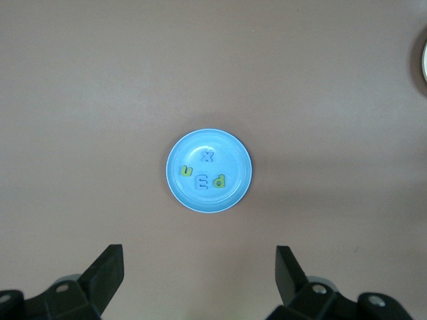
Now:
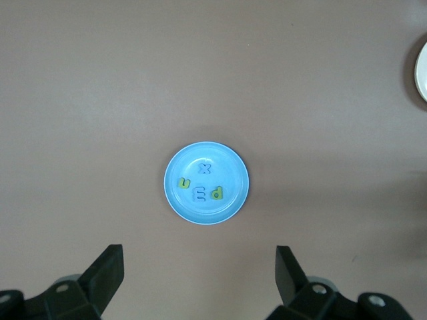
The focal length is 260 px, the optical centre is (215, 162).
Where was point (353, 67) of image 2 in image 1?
[359, 54]
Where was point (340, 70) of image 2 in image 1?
[346, 57]
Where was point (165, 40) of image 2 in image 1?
[168, 25]
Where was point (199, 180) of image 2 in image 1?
[202, 168]
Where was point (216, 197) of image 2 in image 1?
[218, 185]
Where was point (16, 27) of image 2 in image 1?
[16, 10]
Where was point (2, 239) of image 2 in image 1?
[3, 226]
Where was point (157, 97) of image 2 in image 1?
[159, 83]
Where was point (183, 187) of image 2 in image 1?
[186, 174]
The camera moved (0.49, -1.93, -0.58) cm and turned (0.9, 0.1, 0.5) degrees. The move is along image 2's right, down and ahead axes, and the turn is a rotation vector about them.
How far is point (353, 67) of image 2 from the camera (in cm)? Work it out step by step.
Same point in image 1: (359, 54)
Lens distortion: small
Corrected for the turn = (359, 54) rotated by (-0.9, -0.1, -0.5) degrees = (357, 58)
Parallax in y = 58 - 67 = -9 px, too small to triangulate
Depth ≈ 60.7 cm
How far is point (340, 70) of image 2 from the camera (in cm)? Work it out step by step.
Same point in image 1: (346, 57)
Lens distortion: small
Corrected for the turn = (346, 57) rotated by (-0.9, -0.1, -0.5) degrees = (344, 61)
Parallax in y = 61 - 70 = -9 px, too small to triangulate
Depth ≈ 60.7 cm
